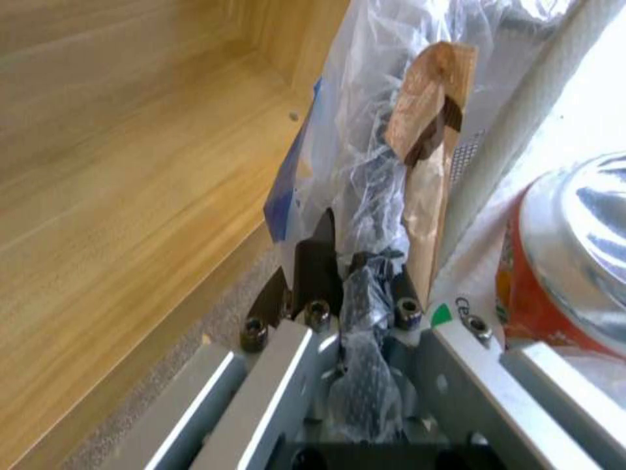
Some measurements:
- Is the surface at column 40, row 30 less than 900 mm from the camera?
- yes
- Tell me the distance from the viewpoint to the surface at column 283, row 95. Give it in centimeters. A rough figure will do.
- 47 cm
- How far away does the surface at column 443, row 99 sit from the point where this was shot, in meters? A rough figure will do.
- 0.11 m
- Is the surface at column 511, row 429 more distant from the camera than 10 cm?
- no
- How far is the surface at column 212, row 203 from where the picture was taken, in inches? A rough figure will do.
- 14 in
